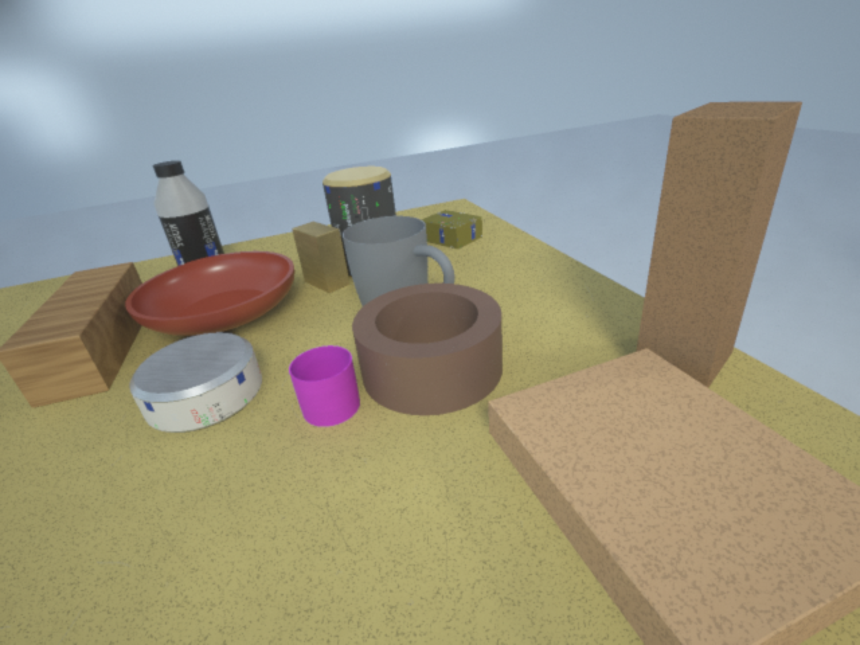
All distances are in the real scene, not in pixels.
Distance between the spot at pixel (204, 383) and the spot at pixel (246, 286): 221 millimetres
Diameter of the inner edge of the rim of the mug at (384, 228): 76 millimetres
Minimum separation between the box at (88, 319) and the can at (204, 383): 49 millimetres
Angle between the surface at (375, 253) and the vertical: 1 deg
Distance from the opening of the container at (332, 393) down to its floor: 36 millimetres
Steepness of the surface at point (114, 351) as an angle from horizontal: 90 deg
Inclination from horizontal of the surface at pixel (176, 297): 36 deg
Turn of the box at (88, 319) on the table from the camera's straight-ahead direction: 14 deg
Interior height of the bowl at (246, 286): 32 millimetres
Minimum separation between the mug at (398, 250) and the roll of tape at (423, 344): 21 millimetres
